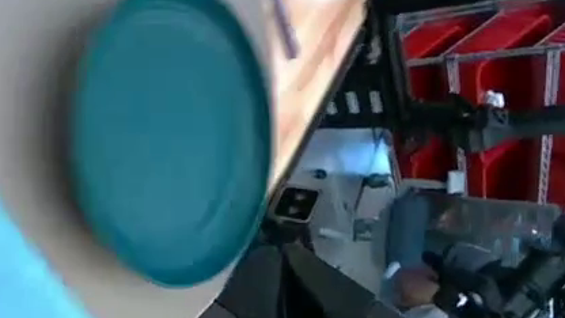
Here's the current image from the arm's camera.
Measured from the camera, the point at 227,245 is 33.1 cm away.
Measured from the camera, the point at 165,61 is 30.2 cm away.
Measured from the camera, the point at 279,106 is 45.2 cm away.
Measured from the camera, the point at 141,40 is 28.3 cm away.
Measured from the camera, the point at 366,60 is 83.2 cm away.
